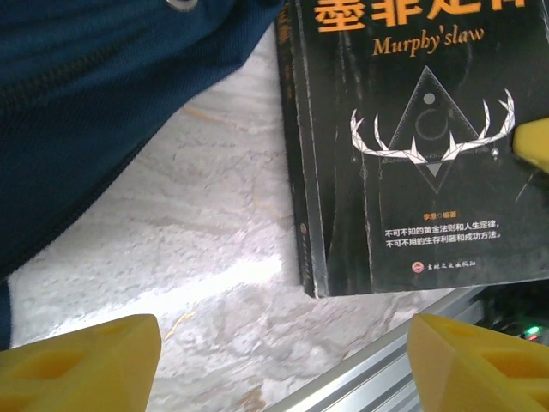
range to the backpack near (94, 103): 14 centimetres
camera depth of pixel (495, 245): 18 centimetres
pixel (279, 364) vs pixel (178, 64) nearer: Pixel (178, 64)
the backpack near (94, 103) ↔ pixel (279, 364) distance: 17 centimetres
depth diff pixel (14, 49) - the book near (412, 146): -6 centimetres
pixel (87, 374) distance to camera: 6 centimetres
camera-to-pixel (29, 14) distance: 12 centimetres
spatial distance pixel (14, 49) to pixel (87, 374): 12 centimetres
